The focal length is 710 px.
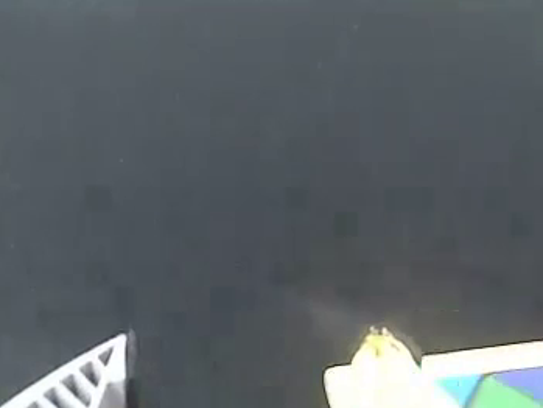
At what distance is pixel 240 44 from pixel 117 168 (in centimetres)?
12.5

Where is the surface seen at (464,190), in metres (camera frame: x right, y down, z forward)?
(0.095, -0.006, 0.371)

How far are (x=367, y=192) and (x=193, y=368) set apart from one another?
5.23 inches

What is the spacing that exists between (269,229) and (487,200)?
0.356ft

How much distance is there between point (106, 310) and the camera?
307 millimetres

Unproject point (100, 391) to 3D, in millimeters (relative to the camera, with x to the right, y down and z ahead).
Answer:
(-26, 29, 105)

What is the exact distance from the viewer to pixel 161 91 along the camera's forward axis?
408mm

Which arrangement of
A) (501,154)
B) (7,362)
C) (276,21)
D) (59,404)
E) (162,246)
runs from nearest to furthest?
(59,404), (7,362), (162,246), (501,154), (276,21)

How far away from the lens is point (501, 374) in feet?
0.977

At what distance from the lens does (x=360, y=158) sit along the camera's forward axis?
1.254 feet

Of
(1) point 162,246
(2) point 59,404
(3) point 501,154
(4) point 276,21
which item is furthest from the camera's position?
(4) point 276,21

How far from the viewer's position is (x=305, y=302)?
1.046 ft

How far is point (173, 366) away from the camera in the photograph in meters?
0.290

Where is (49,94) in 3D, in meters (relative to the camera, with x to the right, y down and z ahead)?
(-0.128, -0.064, 0.400)

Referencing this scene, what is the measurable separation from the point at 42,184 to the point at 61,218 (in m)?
0.026

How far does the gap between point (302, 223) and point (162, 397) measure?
0.377 ft

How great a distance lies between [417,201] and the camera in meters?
0.364

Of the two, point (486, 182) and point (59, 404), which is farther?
point (486, 182)

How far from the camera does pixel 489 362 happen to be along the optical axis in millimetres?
302

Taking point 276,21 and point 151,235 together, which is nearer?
point 151,235

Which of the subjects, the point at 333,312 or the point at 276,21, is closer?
the point at 333,312

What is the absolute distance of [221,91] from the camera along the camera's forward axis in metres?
0.411

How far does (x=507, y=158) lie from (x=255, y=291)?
15.7cm
